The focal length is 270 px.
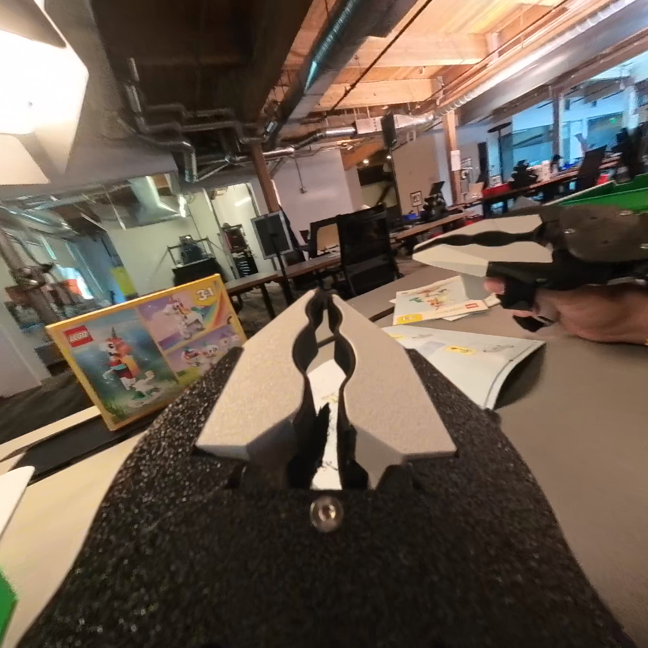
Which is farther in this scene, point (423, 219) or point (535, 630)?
point (423, 219)

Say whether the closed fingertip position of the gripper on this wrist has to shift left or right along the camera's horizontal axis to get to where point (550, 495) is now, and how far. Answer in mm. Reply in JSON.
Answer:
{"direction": "right", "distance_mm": 117}

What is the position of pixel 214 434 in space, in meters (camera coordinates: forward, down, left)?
(0.067, 0.027, 0.027)

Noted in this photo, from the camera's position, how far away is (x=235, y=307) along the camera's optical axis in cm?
282.7

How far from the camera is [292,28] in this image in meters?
2.764

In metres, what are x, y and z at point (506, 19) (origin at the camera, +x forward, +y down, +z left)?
(4.556, -5.104, -3.051)

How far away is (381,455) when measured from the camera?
0.066 metres

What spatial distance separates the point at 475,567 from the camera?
4.3 centimetres

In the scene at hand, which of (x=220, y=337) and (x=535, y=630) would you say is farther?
(x=220, y=337)

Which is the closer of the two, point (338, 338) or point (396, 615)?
point (396, 615)

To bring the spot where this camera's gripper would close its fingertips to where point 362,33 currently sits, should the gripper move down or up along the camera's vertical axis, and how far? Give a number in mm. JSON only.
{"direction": "up", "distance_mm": 2847}

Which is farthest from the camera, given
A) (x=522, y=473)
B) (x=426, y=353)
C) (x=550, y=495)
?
(x=426, y=353)

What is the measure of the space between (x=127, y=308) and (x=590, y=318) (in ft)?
1.522

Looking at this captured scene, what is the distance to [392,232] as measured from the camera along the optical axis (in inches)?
132.48

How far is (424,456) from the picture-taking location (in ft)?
0.207

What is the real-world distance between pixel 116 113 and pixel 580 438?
4.878 metres

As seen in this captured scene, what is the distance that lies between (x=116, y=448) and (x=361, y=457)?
345 mm

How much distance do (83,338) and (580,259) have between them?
47.5 cm

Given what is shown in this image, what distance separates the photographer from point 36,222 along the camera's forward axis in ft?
16.164

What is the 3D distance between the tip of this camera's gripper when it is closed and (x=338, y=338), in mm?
52

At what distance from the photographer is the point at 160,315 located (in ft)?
1.131

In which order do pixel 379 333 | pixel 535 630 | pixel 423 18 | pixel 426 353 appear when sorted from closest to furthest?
1. pixel 535 630
2. pixel 379 333
3. pixel 426 353
4. pixel 423 18

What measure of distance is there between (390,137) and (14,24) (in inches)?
134.68

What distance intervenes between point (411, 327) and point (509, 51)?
703.3 cm

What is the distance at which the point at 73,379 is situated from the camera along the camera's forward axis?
144.32 inches

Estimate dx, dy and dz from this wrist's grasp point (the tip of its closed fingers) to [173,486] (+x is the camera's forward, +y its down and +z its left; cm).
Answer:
(-9.5, 4.9, 3.2)

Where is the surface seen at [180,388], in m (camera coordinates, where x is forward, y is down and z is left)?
(0.366, 0.088, 0.194)
